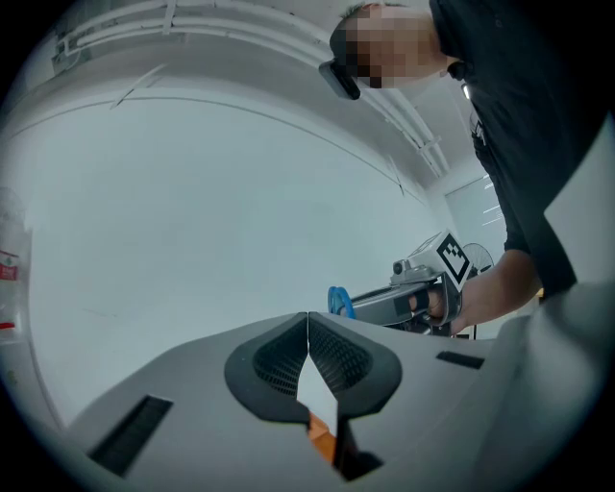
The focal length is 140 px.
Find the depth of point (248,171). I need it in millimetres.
534 mm.
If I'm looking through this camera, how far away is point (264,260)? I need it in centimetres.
48.6 cm.
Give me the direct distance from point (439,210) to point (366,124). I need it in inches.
65.6 in.
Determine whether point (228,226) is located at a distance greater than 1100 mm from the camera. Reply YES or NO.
NO.
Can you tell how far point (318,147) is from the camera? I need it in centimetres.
78.8 cm.
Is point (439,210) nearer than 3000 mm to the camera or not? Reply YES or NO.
YES.
